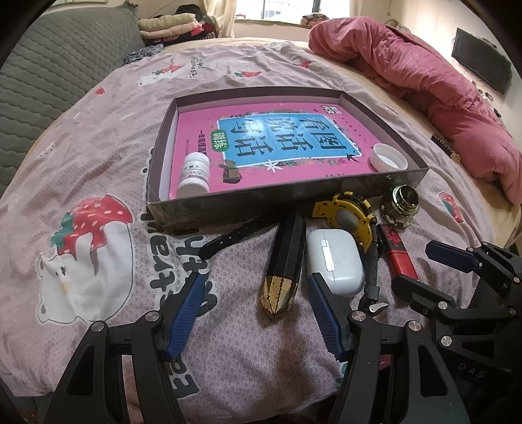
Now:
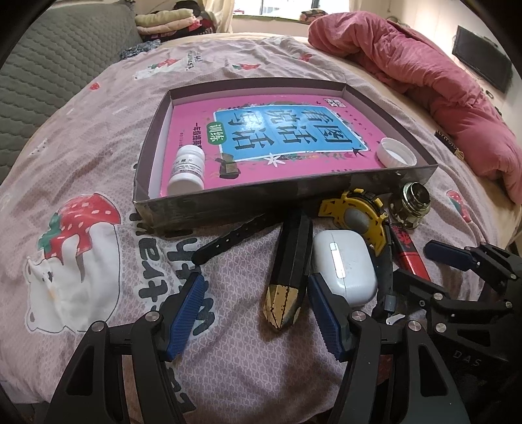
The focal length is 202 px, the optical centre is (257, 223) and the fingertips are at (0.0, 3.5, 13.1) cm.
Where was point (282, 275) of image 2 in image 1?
[277, 268]
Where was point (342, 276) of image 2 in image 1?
[331, 269]
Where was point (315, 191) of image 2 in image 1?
[310, 194]
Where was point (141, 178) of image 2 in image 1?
[152, 182]
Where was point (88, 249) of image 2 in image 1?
[102, 245]
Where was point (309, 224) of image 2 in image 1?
[302, 223]
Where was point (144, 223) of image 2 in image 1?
[155, 223]
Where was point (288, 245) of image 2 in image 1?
[284, 242]
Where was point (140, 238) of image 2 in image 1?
[151, 236]
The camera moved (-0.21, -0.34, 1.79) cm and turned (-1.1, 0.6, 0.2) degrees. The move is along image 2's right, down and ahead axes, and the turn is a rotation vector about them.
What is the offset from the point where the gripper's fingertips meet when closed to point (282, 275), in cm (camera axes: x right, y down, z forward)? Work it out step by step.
Match in image 1: (277, 268)
Lens distortion: too large to triangulate
Estimated depth ≈ 11.7 cm
Right of the camera = (x − centre x) × depth ÷ focal length = (282 − 257) × 11.7 ÷ 202 = 1.4 cm
Down from the camera = (y − centre y) × depth ÷ focal length = (275 − 223) × 11.7 ÷ 202 = 3.0 cm
Offset = (right, down, depth) − fingertips = (1.4, 3.0, 11.7) − (0.0, 3.5, 13.1) = (1.4, -0.5, -1.4) cm
Is that point where the fingertips would close? yes
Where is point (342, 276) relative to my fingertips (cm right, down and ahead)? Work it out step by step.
Match in image 1: (331, 269)
Lens distortion: small
Without the rotation = (331, 269) rotated by (1.1, -0.6, -0.2) degrees = (328, 265)
Shift in x = 328 − 342 = -14 px
Pixels from centre = 328 − 257 = 71 px
Depth = (focal length × move right − pixels from centre × move ahead) ÷ shift = (202 × (-0.21) − 71 × 1.79) ÷ (-14) = (-42.42 − 127.09) ÷ (-14) = -169.51 ÷ (-14) = 12.1 cm
Right of the camera ≈ 5.6 cm
Down from the camera ≈ 3.4 cm
Offset = (right, down, depth) − fingertips = (5.6, 3.4, 12.1) − (0.0, 3.5, 13.1) = (5.6, -0.1, -1.0) cm
Is that point where the fingertips would close? no
